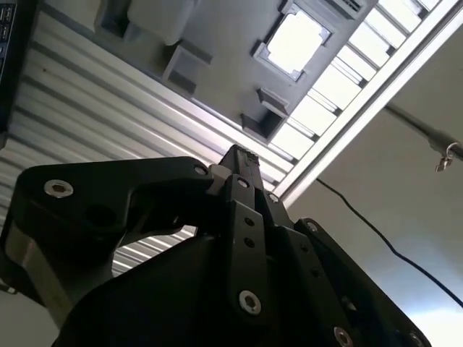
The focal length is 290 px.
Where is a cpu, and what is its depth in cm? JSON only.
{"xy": [293, 40], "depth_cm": 27.3}
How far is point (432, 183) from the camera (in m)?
1.399
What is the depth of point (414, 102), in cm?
115.7
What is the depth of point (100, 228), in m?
0.066
